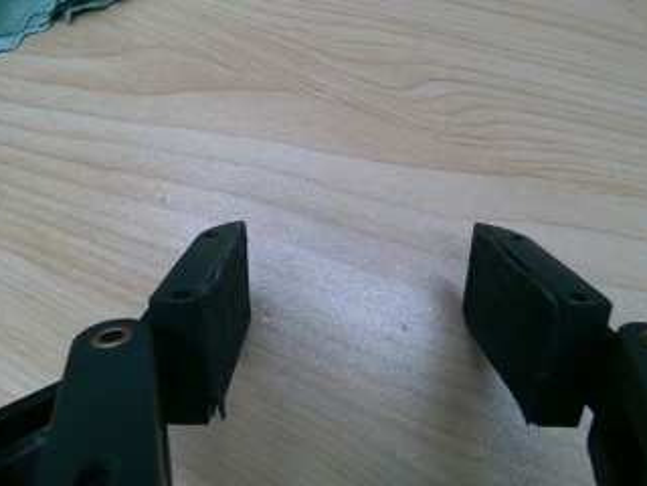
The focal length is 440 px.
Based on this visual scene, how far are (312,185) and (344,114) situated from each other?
1.17 inches

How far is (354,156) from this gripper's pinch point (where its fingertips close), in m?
0.037

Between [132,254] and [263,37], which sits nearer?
[132,254]

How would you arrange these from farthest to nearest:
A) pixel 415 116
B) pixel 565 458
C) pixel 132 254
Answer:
1. pixel 415 116
2. pixel 132 254
3. pixel 565 458

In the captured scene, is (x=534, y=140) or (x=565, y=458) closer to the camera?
(x=565, y=458)

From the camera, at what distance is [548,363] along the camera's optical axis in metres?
0.067

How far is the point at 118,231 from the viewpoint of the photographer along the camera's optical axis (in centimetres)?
11.8

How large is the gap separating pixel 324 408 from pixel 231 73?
0.112 m

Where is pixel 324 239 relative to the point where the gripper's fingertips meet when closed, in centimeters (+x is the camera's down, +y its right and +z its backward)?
(-0.7, -0.8, -0.5)

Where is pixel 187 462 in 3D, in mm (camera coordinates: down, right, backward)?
(46, -28, -91)

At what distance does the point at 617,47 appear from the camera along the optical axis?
6.17 inches

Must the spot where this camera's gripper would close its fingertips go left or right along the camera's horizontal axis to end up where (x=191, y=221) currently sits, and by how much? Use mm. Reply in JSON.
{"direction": "left", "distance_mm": 45}

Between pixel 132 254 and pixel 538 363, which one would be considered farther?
pixel 132 254

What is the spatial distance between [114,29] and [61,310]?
0.360ft

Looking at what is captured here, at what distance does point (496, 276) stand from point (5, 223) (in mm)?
126

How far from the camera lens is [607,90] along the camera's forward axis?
0.479 feet

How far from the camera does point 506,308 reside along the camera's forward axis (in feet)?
0.256

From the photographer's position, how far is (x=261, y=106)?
0.141 meters

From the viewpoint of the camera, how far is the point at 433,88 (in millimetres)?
146

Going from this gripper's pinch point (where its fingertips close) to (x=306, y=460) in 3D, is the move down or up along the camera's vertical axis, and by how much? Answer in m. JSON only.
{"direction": "down", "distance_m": 0.039}

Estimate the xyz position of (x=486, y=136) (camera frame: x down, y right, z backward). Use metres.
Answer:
(-0.033, 0.050, -0.135)

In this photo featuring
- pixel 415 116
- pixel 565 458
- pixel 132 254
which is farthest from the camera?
pixel 415 116

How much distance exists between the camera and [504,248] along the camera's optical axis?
81 millimetres

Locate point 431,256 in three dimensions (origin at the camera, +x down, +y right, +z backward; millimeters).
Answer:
(3, 28, -115)

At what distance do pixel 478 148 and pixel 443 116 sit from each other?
0.016m

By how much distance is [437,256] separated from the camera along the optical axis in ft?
0.377

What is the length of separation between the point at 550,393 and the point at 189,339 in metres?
0.057
